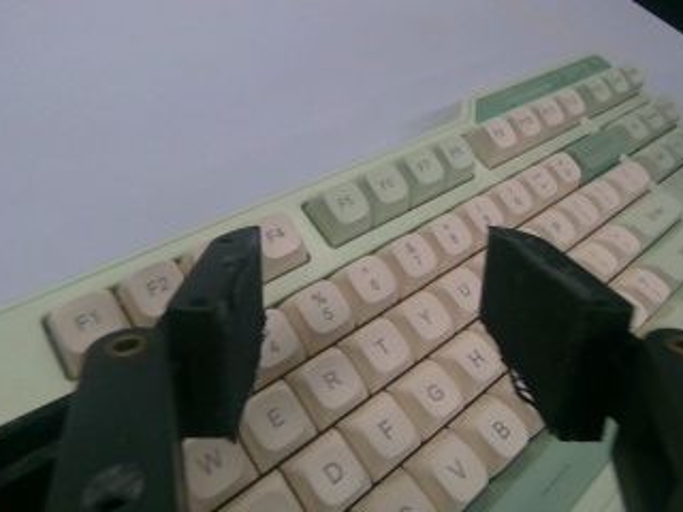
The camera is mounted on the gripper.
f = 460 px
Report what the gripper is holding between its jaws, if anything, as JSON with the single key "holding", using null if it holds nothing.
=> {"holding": null}
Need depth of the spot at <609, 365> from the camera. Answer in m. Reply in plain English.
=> The spot at <609, 365> lies at roughly 0.073 m from the camera.
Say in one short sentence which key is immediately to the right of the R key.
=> The T key is immediately to the right of the R key.
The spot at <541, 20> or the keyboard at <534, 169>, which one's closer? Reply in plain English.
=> Depth-wise, of the keyboard at <534, 169> and the spot at <541, 20>, the nearer is the keyboard at <534, 169>.
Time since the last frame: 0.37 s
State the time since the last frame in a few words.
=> 0.37 s
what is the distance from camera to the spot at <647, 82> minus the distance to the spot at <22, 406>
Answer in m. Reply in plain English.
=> Compared with the spot at <22, 406>, the spot at <647, 82> is farther from the lens by 0.236 m.
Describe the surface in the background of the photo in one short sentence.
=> It is a plain, smooth, pale lavender-grey surface.
